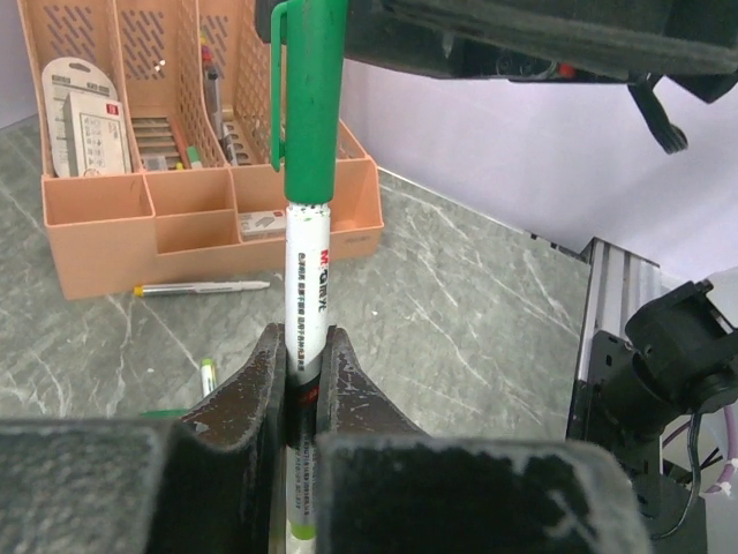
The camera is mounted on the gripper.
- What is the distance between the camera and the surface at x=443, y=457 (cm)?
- The depth is 3.4 centimeters.
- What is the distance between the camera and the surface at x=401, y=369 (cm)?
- The depth is 47.7 centimeters.
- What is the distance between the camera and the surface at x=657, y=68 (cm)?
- The depth is 11.4 centimeters.
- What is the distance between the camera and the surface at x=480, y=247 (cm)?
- The depth is 64.6 centimeters.
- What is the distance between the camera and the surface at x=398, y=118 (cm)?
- The depth is 72.4 centimeters.
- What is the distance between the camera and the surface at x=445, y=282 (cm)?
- The depth is 58.0 centimeters.
